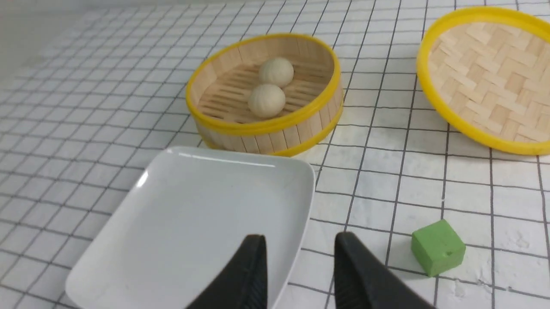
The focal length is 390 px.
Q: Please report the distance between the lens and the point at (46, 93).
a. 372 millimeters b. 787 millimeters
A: b. 787 millimeters
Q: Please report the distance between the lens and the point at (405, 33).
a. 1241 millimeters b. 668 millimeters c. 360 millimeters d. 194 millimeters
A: b. 668 millimeters
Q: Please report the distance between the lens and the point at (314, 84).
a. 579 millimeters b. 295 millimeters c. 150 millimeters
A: a. 579 millimeters
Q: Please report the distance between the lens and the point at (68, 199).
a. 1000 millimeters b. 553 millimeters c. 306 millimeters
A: b. 553 millimeters
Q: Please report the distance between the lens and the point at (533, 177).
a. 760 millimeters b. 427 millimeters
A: b. 427 millimeters
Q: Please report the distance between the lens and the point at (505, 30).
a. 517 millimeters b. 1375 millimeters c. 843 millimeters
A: a. 517 millimeters
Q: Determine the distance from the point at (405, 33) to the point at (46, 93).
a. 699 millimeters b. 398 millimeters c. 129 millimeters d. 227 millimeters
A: a. 699 millimeters
